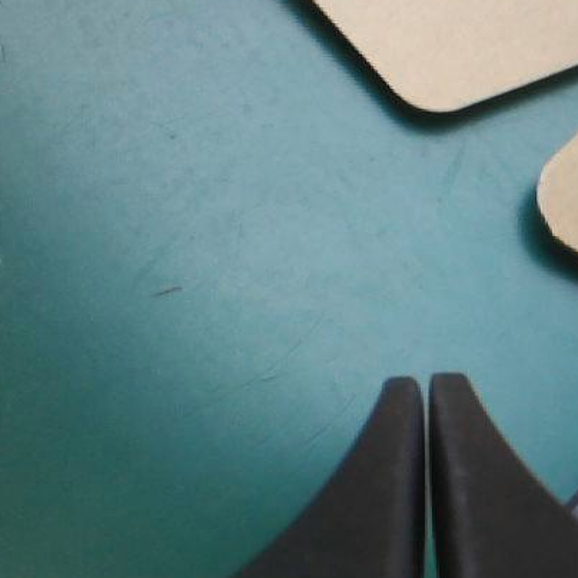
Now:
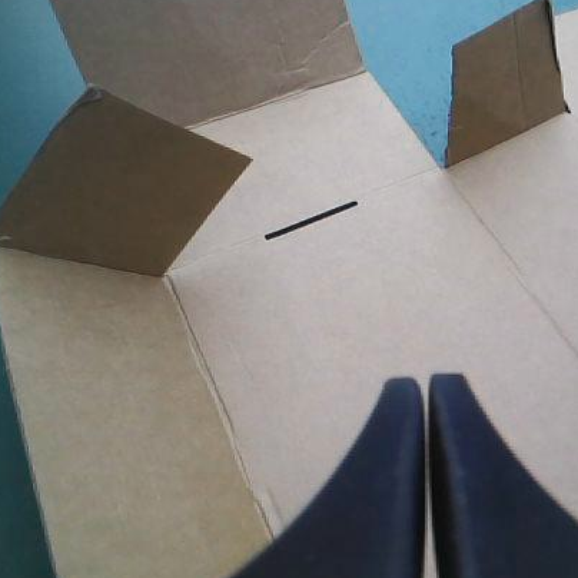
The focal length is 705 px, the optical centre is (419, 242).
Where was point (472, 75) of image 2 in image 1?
out of view
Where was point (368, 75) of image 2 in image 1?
out of view
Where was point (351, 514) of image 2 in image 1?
on the gripper
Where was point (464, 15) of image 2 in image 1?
out of view
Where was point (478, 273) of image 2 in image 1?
out of view
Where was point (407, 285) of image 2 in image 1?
out of view
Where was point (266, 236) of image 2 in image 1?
out of view
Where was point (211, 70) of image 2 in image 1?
out of view
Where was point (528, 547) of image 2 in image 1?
on the gripper
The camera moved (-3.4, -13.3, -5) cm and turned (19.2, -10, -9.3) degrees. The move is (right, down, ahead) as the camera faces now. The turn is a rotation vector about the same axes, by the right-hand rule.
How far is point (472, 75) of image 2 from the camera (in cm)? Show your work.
In image 1: out of view, so can't triangulate
Depth by eye ~ 41.4 cm
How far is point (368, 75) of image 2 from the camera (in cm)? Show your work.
In image 1: out of view, so can't triangulate
Depth by eye ~ 49.7 cm
